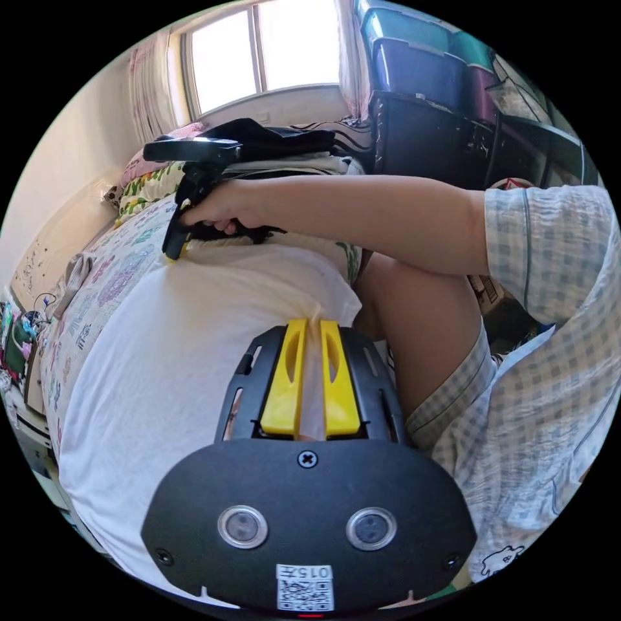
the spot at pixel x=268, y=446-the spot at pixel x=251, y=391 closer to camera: The spot at pixel x=268, y=446.
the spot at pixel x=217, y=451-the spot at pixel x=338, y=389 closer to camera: The spot at pixel x=217, y=451.
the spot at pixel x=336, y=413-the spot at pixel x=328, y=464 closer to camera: The spot at pixel x=328, y=464.
